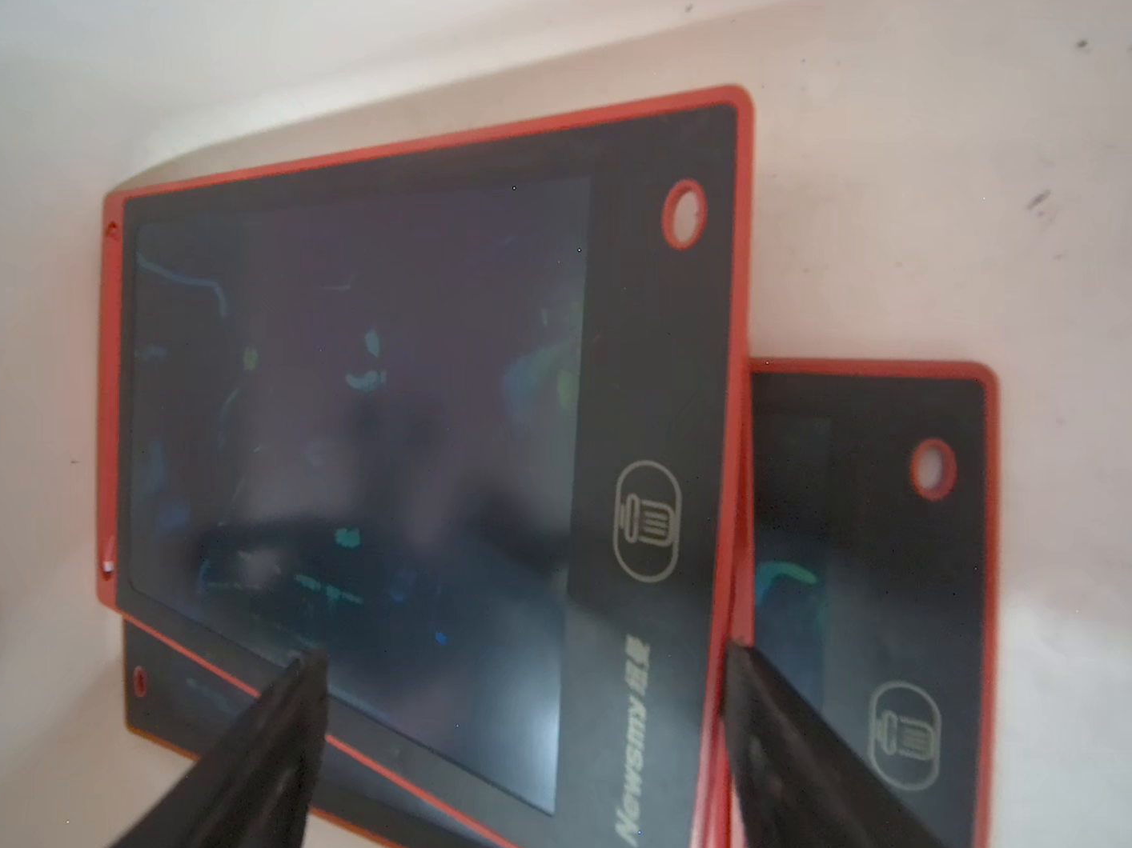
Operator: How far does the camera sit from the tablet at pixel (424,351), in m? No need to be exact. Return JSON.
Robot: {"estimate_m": 0.13}
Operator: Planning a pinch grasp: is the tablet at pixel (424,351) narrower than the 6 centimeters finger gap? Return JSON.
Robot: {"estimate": false}
